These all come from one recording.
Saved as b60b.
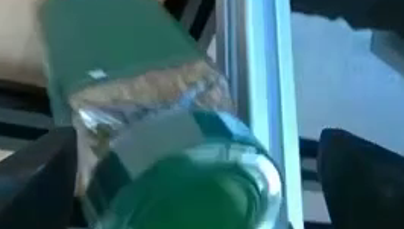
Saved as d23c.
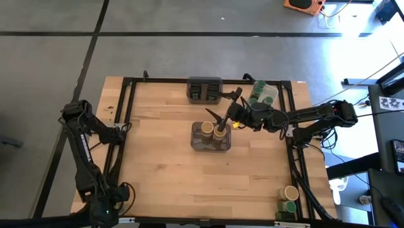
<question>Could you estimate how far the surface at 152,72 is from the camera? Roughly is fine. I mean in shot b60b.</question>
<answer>13 cm, roughly.</answer>
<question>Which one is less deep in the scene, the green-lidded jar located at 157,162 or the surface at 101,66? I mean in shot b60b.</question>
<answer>The green-lidded jar located at 157,162, by the look of it.</answer>
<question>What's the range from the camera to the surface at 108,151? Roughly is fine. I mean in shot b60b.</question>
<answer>Estimated at 11 cm.</answer>
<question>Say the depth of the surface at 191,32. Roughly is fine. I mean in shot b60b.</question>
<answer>Somewhere near 20 cm.</answer>
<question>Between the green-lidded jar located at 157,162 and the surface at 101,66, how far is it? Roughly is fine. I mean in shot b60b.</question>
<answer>5 cm or so.</answer>
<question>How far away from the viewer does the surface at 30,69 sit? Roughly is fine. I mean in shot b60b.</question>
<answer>About 19 cm from the camera.</answer>
